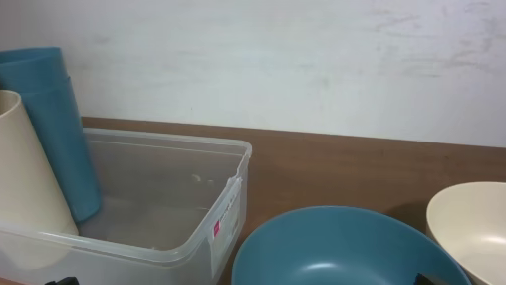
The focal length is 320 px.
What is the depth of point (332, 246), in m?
0.309
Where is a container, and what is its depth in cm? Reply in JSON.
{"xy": [145, 261], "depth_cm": 22.3}
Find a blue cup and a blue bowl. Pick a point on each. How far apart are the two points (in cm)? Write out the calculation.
Blue cup: at (28, 72), depth ≈ 30.4 cm
Blue bowl: at (329, 263), depth ≈ 31.0 cm
Difference across the image ≈ 34.0 cm
Depth difference = 31.0 − 30.4 = 0.6 cm
Straight-line distance = √(difference across the image² + depth difference²) = √(34.0² + 0.6²) = 34.0 cm
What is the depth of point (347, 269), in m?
0.306
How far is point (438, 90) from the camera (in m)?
0.514
